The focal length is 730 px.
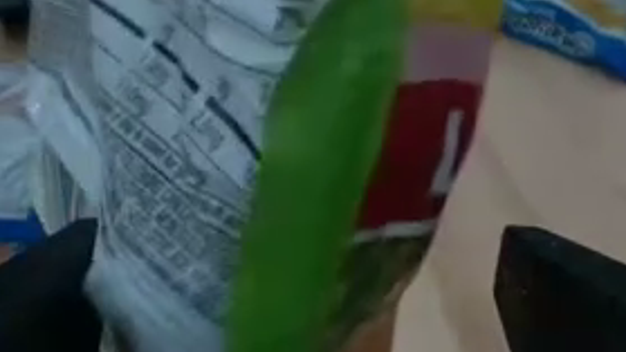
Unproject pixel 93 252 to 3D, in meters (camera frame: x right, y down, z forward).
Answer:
(-0.029, 0.010, 0.095)

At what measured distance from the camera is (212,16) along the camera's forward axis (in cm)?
6.9

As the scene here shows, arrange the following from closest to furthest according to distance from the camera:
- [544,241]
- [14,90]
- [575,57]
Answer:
[544,241] < [14,90] < [575,57]

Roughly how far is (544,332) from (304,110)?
5.0 cm

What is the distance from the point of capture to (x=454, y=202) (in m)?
0.32

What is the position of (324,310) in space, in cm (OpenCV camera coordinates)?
(0.1, 1.4, 7.6)

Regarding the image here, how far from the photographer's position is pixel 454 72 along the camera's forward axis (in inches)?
2.86

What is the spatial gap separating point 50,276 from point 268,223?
2.9cm

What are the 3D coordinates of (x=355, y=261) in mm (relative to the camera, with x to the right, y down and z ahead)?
(4, 9, 76)

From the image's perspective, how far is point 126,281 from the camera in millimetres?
84

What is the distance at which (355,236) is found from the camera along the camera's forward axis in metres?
0.07

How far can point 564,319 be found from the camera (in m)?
0.09

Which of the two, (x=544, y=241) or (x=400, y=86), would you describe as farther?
(x=544, y=241)

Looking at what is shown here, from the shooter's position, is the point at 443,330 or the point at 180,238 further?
the point at 443,330

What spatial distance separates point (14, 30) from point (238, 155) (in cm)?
43.8

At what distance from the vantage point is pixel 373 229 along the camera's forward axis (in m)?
0.07

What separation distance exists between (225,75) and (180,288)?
0.02m

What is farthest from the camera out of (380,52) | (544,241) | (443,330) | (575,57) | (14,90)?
(575,57)

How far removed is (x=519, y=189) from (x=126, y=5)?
0.27m

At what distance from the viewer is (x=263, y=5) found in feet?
0.22

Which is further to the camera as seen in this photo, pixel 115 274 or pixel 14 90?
pixel 14 90

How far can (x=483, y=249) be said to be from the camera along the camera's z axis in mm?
297
